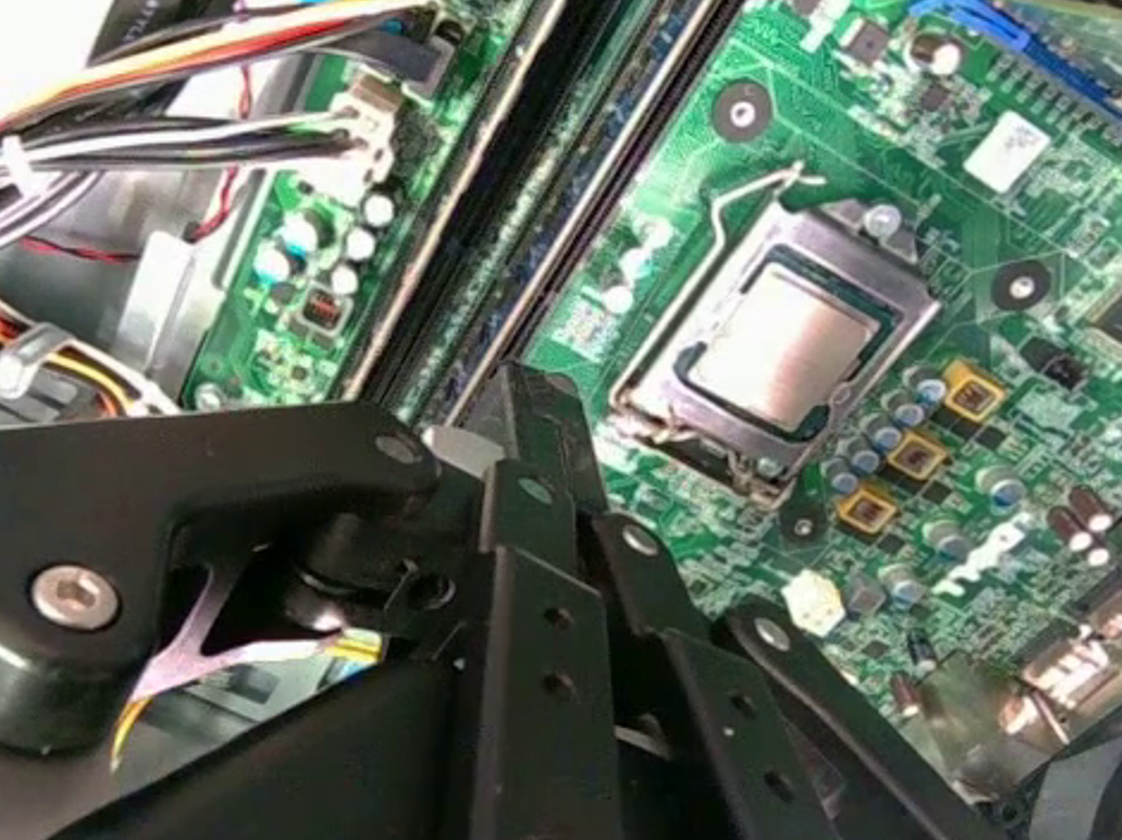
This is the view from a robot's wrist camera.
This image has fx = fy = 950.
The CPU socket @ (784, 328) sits 21.0 centimeters from the camera.
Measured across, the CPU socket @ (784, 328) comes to 6.8 centimeters.
